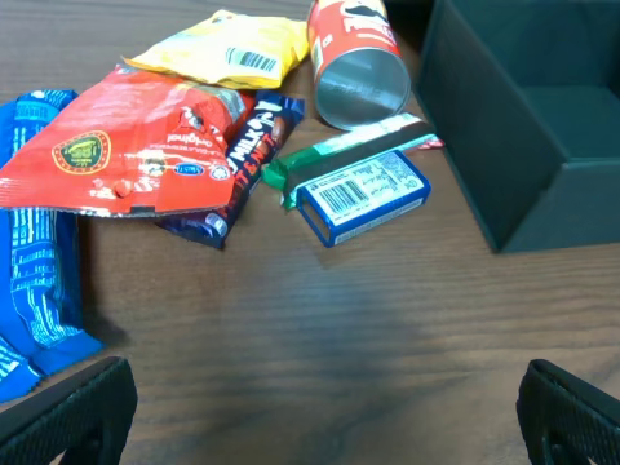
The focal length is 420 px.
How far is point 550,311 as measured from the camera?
237mm

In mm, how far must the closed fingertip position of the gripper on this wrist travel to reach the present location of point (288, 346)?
123

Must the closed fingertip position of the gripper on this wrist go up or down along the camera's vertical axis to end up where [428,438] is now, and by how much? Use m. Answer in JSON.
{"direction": "down", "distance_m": 0.062}

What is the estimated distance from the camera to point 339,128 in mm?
321

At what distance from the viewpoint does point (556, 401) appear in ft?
0.261

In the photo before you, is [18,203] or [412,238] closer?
[18,203]

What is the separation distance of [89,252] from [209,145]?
0.304 ft

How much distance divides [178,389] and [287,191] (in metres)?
0.126

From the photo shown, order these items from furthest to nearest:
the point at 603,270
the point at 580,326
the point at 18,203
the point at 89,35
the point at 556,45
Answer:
the point at 89,35 > the point at 556,45 > the point at 603,270 > the point at 580,326 > the point at 18,203

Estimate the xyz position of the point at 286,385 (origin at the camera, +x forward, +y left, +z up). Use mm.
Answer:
(204, 11, -74)

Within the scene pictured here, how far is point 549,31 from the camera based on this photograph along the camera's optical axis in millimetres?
336

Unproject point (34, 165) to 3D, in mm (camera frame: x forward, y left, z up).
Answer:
(211, 137, 33)

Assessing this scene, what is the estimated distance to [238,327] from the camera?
0.220m

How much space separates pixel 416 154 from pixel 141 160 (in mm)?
191

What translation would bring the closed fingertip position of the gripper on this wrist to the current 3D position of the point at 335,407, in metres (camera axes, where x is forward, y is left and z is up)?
(0.104, -0.010, -0.050)

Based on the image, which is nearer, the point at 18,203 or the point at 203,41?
the point at 18,203

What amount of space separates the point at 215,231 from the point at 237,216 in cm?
2.7

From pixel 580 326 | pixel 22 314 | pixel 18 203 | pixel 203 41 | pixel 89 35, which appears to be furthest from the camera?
pixel 89 35

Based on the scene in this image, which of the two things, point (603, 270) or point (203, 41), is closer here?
point (603, 270)

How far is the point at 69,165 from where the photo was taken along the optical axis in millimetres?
214

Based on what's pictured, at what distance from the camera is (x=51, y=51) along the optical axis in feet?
1.177

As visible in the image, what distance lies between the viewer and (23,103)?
0.251 metres

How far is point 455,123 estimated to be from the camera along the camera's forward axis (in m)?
0.294

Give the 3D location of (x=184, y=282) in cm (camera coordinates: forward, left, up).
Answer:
(23.4, 7.0, -2.8)

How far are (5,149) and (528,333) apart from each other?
0.305 m

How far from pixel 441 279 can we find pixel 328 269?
67 millimetres

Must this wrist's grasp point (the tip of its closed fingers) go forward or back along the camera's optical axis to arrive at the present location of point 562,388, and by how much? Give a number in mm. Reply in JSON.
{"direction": "back", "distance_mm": 17}
